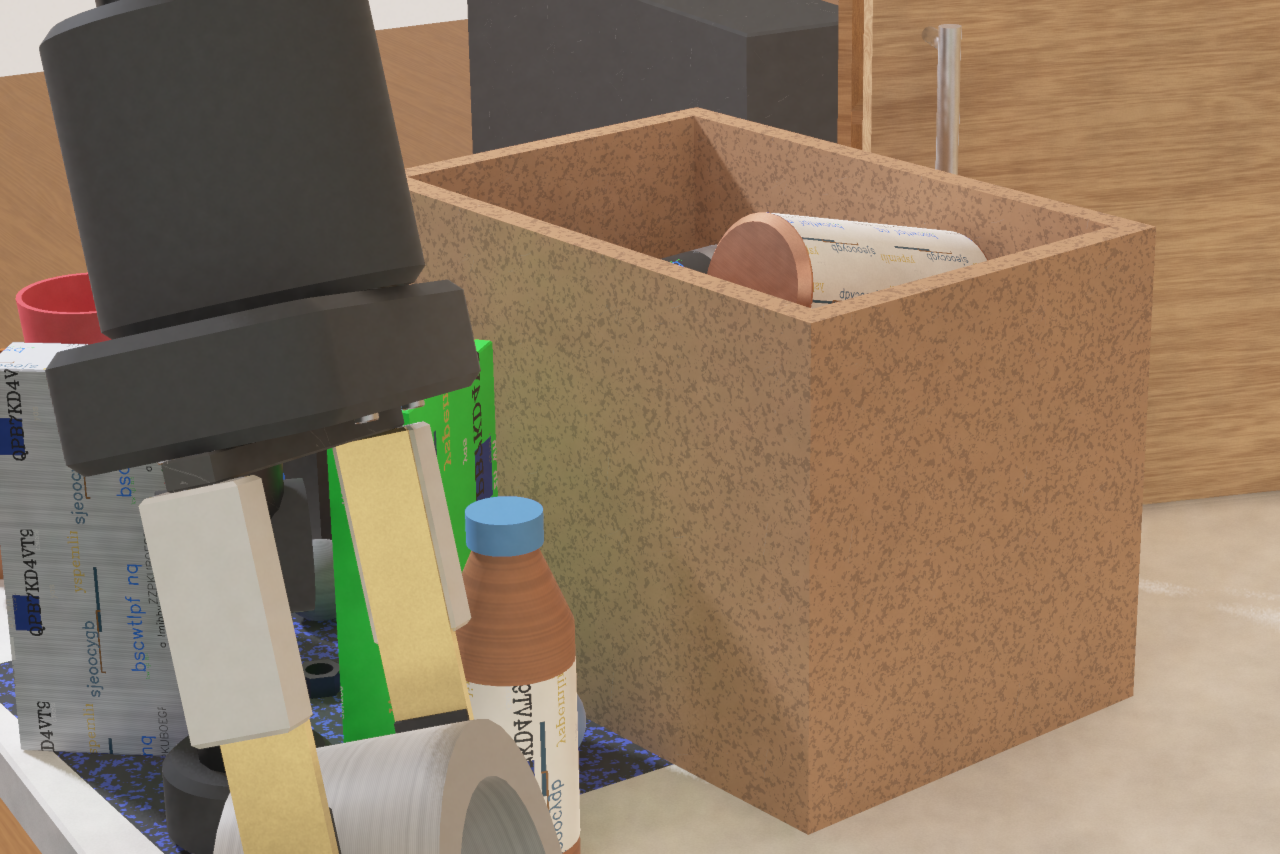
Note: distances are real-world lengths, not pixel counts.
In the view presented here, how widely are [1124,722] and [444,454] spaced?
1.083 feet

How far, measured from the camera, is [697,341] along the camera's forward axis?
44.45 inches

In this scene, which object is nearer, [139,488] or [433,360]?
[433,360]

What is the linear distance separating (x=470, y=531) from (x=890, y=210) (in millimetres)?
324

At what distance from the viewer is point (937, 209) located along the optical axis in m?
1.27

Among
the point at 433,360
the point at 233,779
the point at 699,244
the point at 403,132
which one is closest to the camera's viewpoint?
the point at 233,779

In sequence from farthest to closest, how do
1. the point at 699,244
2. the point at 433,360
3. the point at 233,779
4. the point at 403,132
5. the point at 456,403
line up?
the point at 403,132
the point at 699,244
the point at 456,403
the point at 433,360
the point at 233,779

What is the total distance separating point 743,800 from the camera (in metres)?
1.18

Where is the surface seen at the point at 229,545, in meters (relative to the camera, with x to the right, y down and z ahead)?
(-0.076, 0.022, 0.515)

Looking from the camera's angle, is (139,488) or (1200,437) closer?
(139,488)

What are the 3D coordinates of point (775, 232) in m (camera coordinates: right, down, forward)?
(0.057, -0.082, 1.175)

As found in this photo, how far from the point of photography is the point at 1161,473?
4.846 ft

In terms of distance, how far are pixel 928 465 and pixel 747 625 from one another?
9.9 cm

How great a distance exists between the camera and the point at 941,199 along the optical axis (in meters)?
1.27

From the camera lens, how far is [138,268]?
55.1cm

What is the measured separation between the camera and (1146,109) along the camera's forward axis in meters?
1.41

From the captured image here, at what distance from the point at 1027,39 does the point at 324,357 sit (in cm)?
91.1

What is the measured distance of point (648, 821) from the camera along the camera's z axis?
1.16 m

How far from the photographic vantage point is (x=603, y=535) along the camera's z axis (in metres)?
1.21

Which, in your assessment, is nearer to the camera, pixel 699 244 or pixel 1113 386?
pixel 1113 386

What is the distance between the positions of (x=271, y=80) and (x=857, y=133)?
1016mm

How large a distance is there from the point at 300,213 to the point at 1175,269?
37.64 inches

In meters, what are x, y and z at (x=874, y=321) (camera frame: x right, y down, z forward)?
(0.092, -0.041, 1.095)
